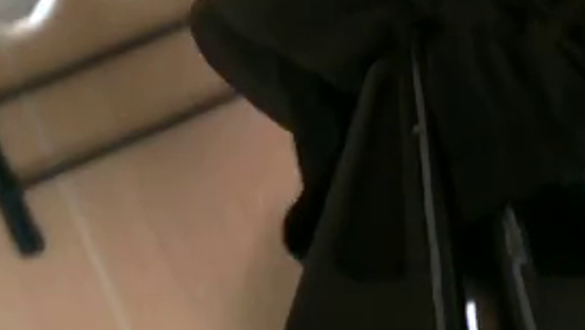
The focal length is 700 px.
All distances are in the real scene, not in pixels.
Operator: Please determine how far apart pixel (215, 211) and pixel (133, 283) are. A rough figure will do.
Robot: roughly 0.2 metres
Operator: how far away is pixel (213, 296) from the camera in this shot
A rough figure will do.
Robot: roughly 1.3 metres
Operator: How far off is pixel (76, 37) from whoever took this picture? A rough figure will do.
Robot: roughly 1.4 metres
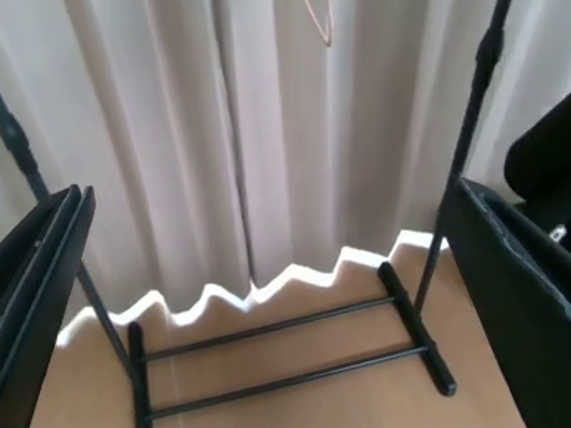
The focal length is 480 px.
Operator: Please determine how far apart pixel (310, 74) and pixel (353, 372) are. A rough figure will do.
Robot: roughly 0.8 metres
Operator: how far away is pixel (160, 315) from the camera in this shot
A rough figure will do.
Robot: roughly 1.4 metres
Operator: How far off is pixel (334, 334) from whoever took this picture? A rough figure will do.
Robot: roughly 1.4 metres
